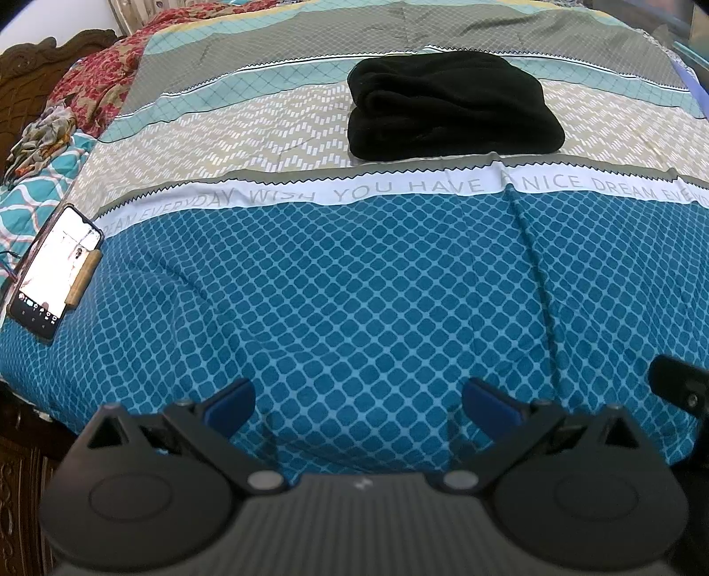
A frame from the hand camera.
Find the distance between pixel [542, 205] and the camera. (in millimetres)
Estimated at 234 mm.
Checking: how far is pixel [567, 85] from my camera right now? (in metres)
Close to 0.382 m.
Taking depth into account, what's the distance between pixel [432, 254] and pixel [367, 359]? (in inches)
I get 3.4 in.
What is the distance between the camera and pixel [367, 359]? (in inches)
It's roughly 7.3 in from the lens.
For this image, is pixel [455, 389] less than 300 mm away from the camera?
Yes.
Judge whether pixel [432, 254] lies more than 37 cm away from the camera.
No.
